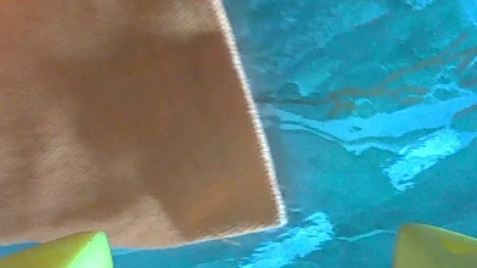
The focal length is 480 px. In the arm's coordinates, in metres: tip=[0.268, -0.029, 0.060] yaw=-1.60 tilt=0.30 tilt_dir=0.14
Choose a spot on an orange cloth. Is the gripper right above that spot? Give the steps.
Orange cloth: pixel (52, 89)
Going straight down, the gripper lands at: (260, 167)
Offset right in the image ≈ -0.061 m
Offset up in the image ≈ 0.025 m
Image right, in the arm's axes = (cos(yaw), sin(yaw)) = (cos(-1.60), sin(-1.60)) = (-0.029, -1.000)
Image up, in the arm's axes = (-sin(yaw), cos(yaw)) = (1.000, -0.029)
Move = offset right * image right + offset up * image up = -0.061 * (-0.029, -1.000) + 0.025 * (1.000, -0.029) = (0.027, 0.060) m
Target = tip + move = (0.268, -0.029) + (0.027, 0.060) = (0.295, 0.031) m
Distance to move = sqrt(0.027^2 + 0.060^2) = 0.066 m
Lined up (within 0.02 m)? 0.066 >= 0.02, so no
